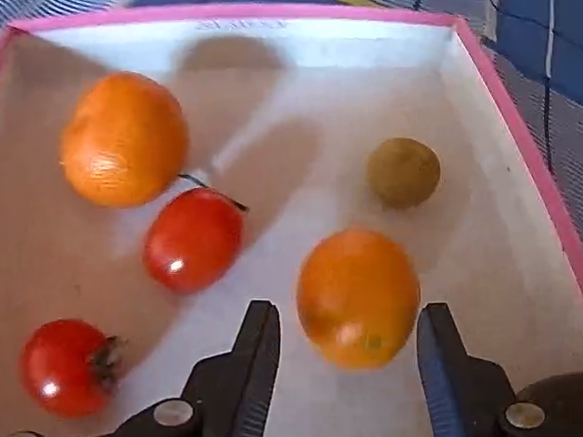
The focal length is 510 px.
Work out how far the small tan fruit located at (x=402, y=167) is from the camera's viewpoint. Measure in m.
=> 0.168
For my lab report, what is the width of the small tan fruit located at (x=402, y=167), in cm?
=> 2.5
